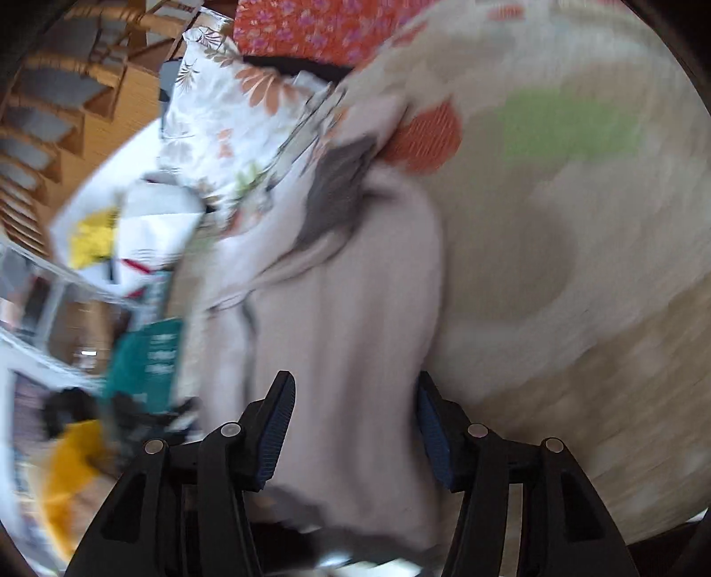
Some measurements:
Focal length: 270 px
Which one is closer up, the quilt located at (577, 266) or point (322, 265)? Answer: the quilt located at (577, 266)
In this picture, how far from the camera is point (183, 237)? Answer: 79.3cm
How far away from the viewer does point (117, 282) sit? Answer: 70.3cm
